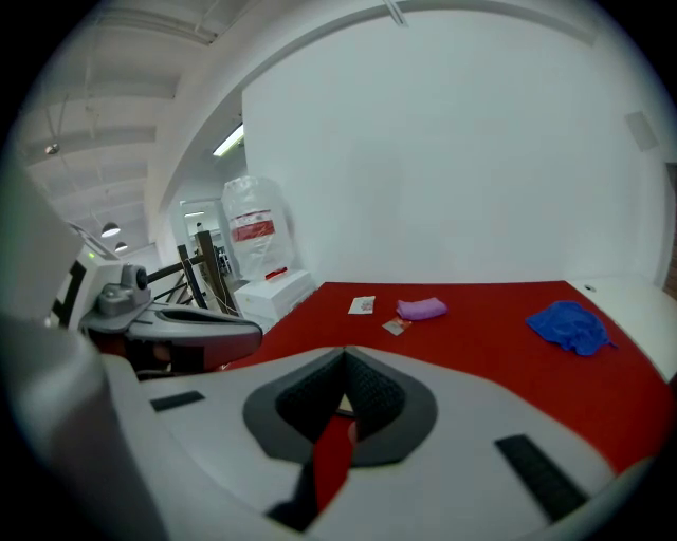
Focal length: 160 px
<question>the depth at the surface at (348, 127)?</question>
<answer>21.0 inches.</answer>
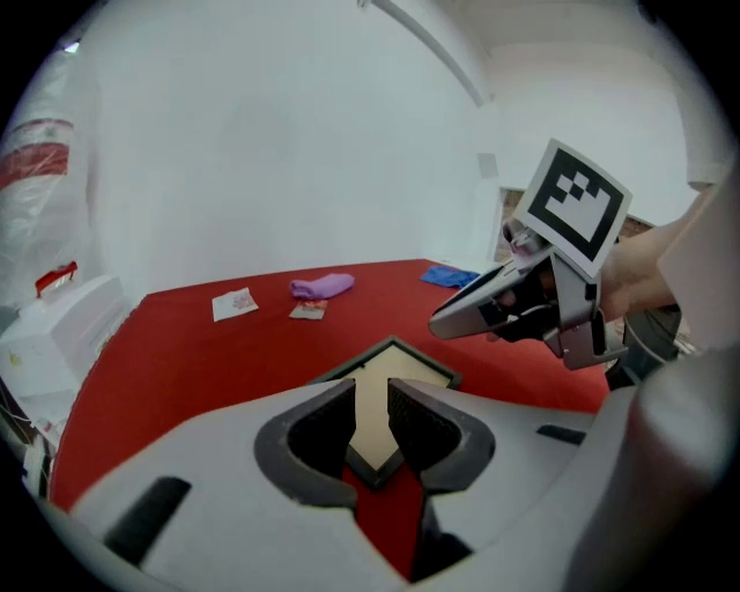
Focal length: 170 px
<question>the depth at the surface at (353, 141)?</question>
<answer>19.6 inches.</answer>
